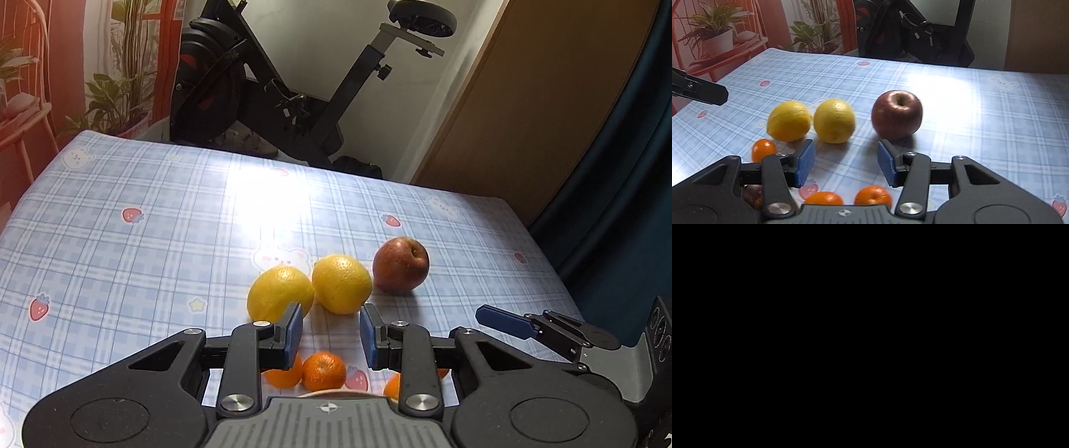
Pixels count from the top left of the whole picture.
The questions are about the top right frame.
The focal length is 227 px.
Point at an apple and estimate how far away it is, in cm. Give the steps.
Pixel: (897, 114)
Endpoints: (870, 116), (922, 116)
Apparent size = 922 − 870 = 52 px
Actual size ≈ 6.2 cm
Depth = focal length × actual size ÷ apparent size = 227 × 6.2 ÷ 52 = 27.1 cm
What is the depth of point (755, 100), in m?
0.429
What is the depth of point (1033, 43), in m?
0.362
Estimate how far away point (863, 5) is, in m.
1.233
